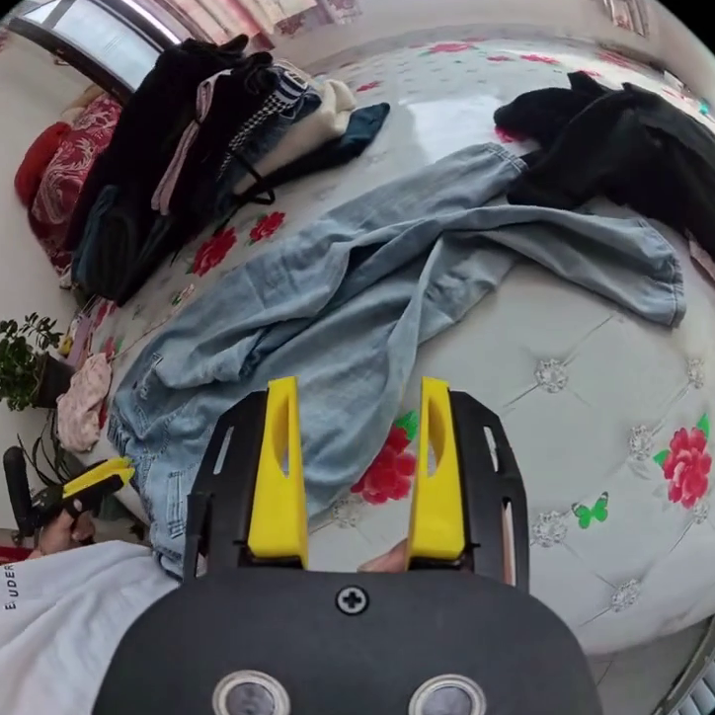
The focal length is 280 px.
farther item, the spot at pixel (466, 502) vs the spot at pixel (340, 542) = spot at pixel (340, 542)
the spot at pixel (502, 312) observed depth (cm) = 26.7
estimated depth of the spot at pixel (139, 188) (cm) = 45.5
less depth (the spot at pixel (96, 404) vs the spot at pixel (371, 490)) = spot at pixel (371, 490)
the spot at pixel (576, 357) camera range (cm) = 22.3
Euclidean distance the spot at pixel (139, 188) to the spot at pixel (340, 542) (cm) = 79.4
